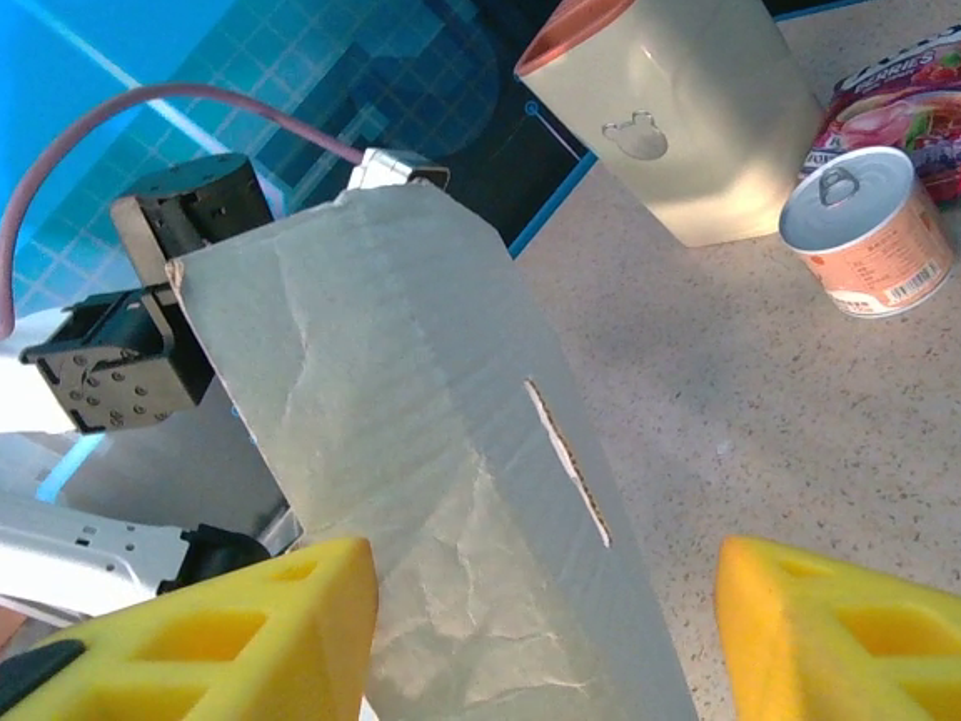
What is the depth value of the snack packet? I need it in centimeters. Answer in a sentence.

It's about 39.6 centimeters away.

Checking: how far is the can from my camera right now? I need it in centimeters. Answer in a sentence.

It's roughly 34.1 centimeters from the lens.

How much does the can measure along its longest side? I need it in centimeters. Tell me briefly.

Best guess, 9.5 centimeters.

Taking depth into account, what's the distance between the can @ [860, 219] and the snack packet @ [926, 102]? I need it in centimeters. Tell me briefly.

Somewhere around 11.9 centimeters.

